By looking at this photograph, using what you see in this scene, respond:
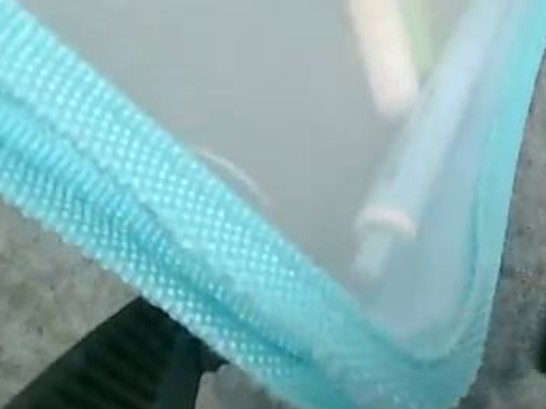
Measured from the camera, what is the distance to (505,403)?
8.04 inches

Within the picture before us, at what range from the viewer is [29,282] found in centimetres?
17.9

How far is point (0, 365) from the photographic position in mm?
174

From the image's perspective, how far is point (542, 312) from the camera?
0.705 feet

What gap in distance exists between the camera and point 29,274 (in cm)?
18.0

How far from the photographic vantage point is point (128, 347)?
10.3cm

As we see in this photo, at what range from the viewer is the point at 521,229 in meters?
0.22

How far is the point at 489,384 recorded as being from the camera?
0.20 m

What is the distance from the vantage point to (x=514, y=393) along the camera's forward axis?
0.21m
